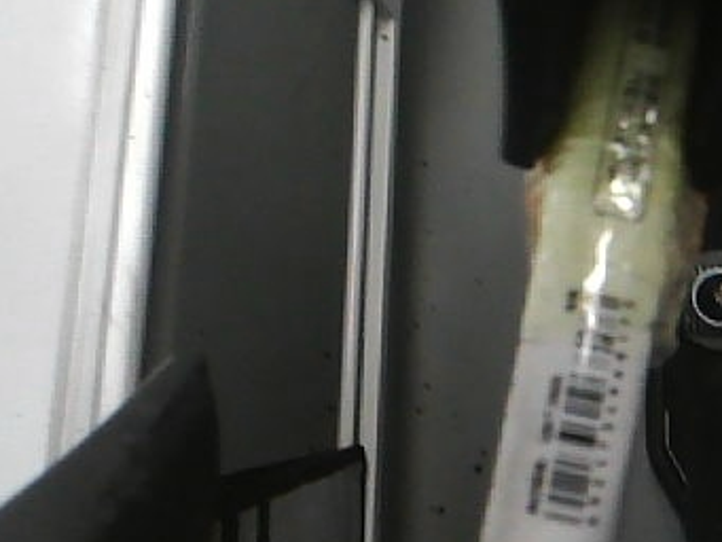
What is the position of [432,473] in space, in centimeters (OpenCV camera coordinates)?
(7.0, 19.2, 103.4)

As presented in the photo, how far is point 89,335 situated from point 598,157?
0.19m

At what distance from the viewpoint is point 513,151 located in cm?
12.2

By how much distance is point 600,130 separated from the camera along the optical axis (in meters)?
0.11

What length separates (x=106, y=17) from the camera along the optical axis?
285 millimetres

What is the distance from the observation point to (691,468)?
114mm

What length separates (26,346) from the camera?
0.891ft

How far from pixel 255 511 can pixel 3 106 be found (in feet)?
0.85

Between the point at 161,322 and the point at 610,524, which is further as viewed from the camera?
the point at 161,322

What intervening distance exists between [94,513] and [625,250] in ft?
0.19

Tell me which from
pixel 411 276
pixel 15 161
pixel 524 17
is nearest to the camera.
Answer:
pixel 524 17

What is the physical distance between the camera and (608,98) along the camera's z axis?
0.11 meters

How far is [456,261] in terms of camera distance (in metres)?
1.06

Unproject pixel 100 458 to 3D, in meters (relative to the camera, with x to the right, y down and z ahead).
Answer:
(-0.022, 0.015, 0.093)

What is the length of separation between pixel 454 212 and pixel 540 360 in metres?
0.95

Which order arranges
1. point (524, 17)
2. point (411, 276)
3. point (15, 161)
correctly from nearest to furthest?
point (524, 17), point (15, 161), point (411, 276)

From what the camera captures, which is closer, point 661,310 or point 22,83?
point 661,310

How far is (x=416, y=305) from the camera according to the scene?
1038mm

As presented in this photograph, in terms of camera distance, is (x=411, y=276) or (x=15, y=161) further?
(x=411, y=276)

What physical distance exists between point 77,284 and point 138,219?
2.2cm

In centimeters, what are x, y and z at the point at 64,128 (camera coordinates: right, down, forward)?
(-7.7, -3.8, 27.8)

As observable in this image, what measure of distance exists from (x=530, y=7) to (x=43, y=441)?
20.3 centimetres

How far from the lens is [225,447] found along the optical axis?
0.51m
